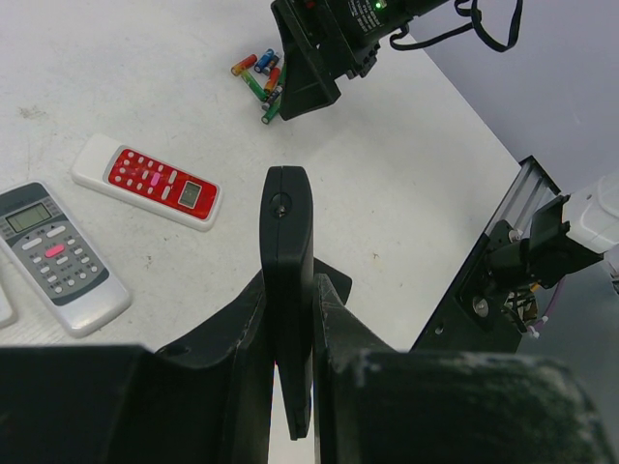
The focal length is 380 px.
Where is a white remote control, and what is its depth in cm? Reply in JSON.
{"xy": [44, 241], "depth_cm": 30.1}
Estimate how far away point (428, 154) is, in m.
0.597
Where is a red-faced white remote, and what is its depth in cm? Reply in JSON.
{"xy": [110, 168], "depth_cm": 34.5}
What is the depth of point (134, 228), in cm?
35.3
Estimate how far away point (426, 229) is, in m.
0.533
